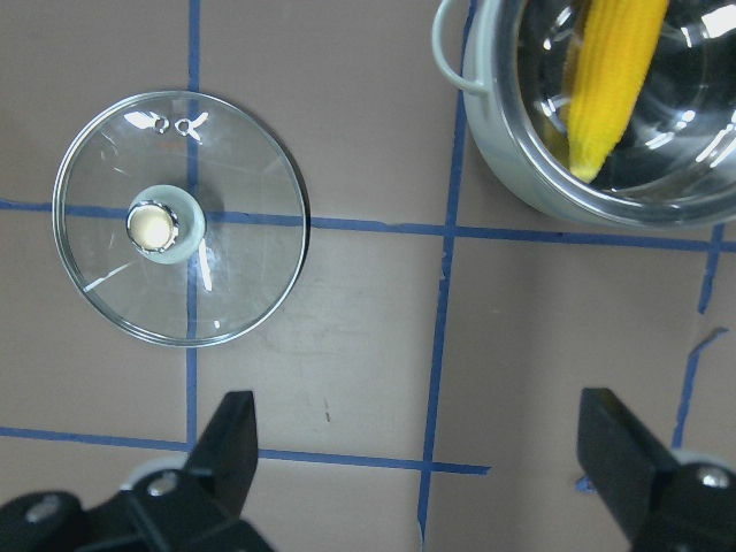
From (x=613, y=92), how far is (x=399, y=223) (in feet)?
0.660

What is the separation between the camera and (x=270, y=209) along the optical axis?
1.611ft

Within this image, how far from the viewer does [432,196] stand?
482 millimetres

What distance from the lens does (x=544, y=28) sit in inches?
16.30

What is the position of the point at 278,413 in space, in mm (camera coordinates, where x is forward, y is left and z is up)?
(528, 96, -137)

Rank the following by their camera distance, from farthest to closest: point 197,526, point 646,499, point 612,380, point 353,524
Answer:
point 353,524 > point 612,380 > point 646,499 > point 197,526

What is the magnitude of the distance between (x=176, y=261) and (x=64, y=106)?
0.177 meters

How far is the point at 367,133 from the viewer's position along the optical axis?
474mm

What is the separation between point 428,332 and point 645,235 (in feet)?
0.698

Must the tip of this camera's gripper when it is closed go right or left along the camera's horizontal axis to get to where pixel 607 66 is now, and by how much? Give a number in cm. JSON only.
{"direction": "right", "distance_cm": 14.7}

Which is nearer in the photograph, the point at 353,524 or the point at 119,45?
the point at 119,45

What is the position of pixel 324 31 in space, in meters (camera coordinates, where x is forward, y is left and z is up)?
(0.460, 0.045, 0.207)

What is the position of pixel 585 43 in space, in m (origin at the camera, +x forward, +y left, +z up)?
(0.384, -0.149, 0.165)

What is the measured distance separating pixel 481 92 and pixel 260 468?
0.412 m

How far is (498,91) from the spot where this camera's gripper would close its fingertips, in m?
0.243

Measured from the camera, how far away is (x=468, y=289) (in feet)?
1.627

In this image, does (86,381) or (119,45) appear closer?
(119,45)

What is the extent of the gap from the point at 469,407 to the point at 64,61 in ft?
1.593

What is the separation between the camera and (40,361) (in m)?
0.529

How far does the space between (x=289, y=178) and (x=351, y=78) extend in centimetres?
10.3

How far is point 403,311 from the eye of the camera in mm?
503

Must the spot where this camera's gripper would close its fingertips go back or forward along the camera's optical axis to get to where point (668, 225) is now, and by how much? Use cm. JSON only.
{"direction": "forward", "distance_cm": 18.5}

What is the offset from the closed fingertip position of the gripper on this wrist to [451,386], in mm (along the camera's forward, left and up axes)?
(355, -59, -69)

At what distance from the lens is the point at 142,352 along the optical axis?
1.715 feet

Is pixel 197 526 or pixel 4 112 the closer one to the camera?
pixel 197 526

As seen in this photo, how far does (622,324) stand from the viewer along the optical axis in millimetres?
495

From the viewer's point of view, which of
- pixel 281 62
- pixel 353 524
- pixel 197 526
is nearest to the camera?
pixel 197 526
